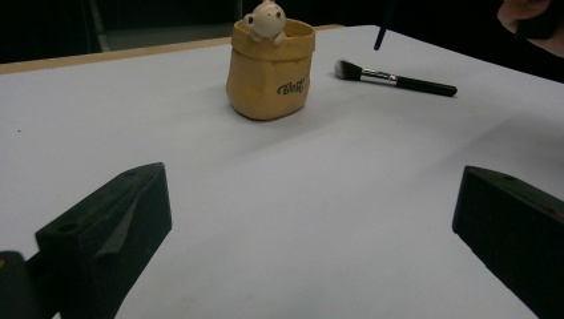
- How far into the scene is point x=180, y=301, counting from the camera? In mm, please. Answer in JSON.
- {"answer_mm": 140}
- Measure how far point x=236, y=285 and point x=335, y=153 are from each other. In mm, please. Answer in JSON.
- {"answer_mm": 140}
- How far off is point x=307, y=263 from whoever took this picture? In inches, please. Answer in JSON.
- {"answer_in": 6.4}
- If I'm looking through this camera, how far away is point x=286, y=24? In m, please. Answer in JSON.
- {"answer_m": 0.292}
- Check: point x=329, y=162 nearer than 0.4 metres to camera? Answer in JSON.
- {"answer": true}
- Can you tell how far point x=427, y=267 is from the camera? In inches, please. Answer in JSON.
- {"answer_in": 6.6}
